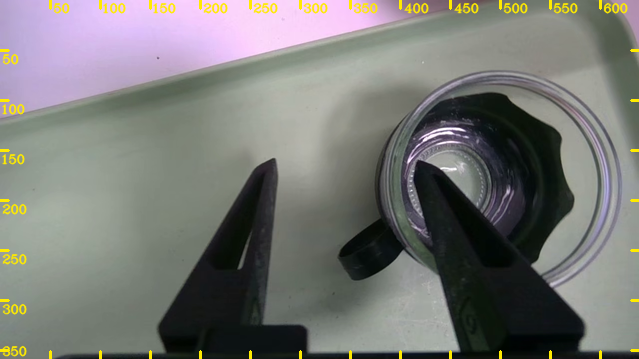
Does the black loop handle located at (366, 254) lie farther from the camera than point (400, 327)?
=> No.
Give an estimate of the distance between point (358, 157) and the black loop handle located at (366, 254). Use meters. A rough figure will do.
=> 0.05
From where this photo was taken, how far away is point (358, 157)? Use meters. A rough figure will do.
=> 0.16
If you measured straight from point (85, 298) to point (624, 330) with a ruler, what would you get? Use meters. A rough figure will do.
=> 0.26
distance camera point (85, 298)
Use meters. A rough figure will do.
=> 0.15
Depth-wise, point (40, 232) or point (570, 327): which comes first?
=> point (570, 327)
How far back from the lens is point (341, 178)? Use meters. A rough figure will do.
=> 0.16
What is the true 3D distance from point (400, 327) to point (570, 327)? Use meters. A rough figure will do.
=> 0.09
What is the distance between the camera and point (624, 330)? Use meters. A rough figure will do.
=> 0.15
